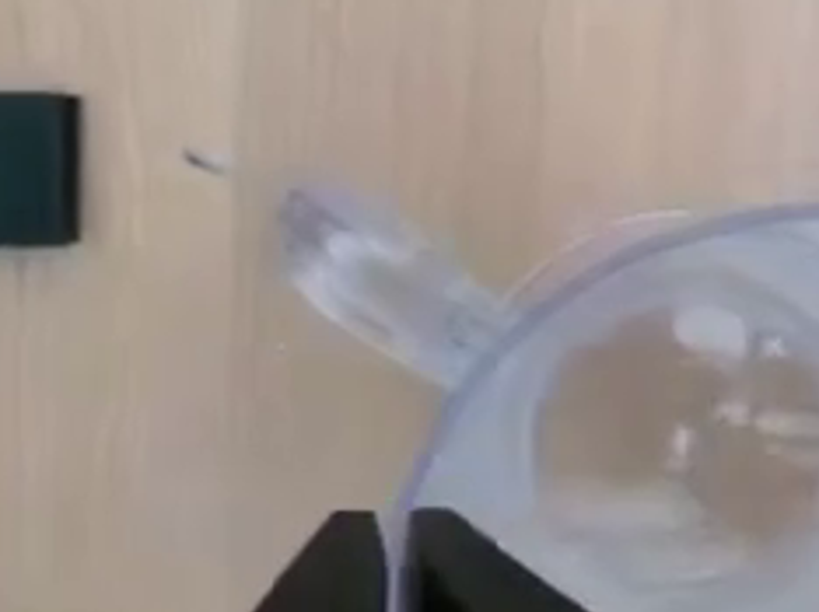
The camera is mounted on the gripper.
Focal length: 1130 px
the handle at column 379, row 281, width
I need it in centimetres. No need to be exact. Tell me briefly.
Measured across, the handle at column 379, row 281 comes to 2 cm.
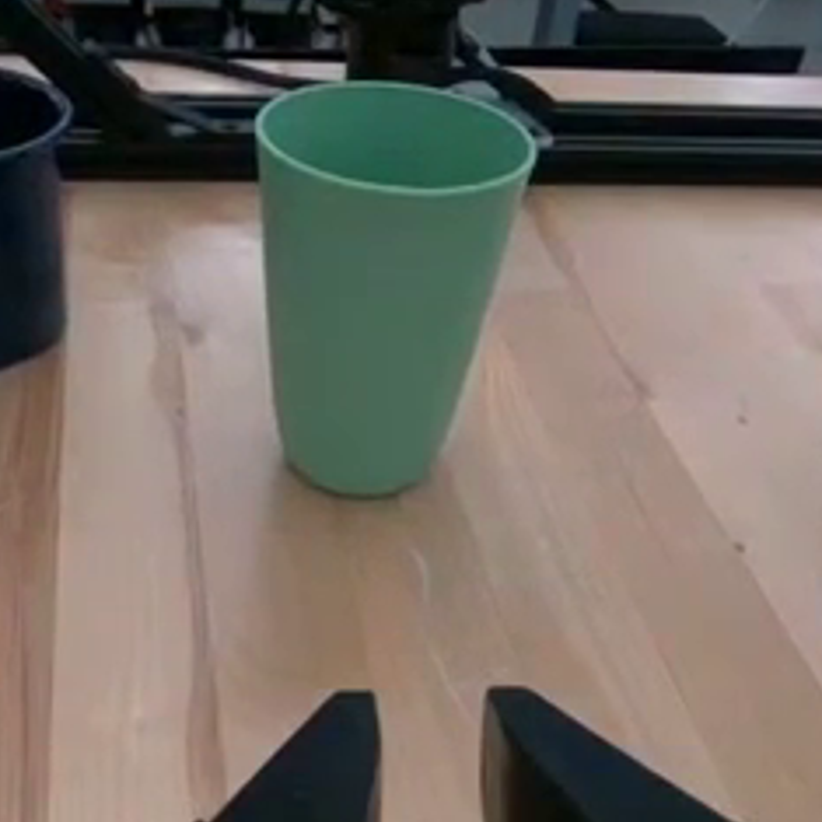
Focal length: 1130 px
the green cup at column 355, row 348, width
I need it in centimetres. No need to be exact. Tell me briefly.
Measured across, the green cup at column 355, row 348 comes to 7 cm.
